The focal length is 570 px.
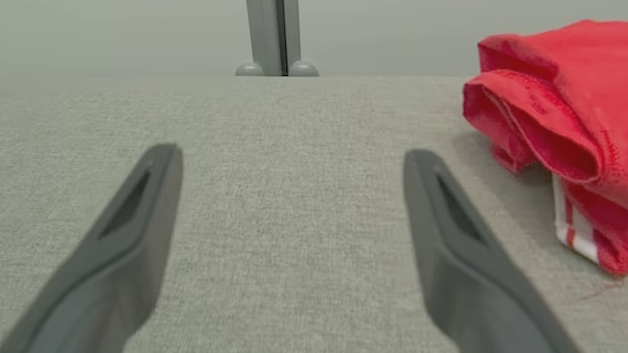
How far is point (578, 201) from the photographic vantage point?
259 millimetres

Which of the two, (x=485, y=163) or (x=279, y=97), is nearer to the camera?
(x=485, y=163)

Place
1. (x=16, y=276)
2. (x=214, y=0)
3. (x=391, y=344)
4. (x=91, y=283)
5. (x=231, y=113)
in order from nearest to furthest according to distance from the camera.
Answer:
(x=91, y=283) → (x=391, y=344) → (x=16, y=276) → (x=231, y=113) → (x=214, y=0)

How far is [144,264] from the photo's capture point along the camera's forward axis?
84mm

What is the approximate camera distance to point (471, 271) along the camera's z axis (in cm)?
8.0

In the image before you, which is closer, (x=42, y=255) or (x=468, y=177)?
(x=42, y=255)

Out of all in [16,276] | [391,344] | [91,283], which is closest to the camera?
[91,283]

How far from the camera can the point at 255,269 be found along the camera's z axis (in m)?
0.252

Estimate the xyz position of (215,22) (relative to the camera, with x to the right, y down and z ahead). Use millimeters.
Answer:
(-127, -200, 706)

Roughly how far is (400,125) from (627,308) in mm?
169

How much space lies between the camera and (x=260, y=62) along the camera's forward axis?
737 millimetres

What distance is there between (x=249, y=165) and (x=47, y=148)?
132 mm

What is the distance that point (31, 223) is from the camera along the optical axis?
0.282m

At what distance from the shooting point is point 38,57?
758 millimetres

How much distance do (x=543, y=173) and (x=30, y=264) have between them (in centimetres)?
26.1

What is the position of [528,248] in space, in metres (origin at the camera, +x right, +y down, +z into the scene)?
(0.097, 0.032, 0.262)

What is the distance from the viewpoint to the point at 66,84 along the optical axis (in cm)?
43.9

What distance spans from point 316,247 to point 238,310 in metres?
0.048

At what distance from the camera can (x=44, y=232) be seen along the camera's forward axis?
27.6cm

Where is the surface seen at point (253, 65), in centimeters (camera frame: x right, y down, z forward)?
(-8.0, -15.0, 73.4)

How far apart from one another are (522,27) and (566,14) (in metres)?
0.050

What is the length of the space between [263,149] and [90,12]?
49.8 centimetres

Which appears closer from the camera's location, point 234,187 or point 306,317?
point 306,317
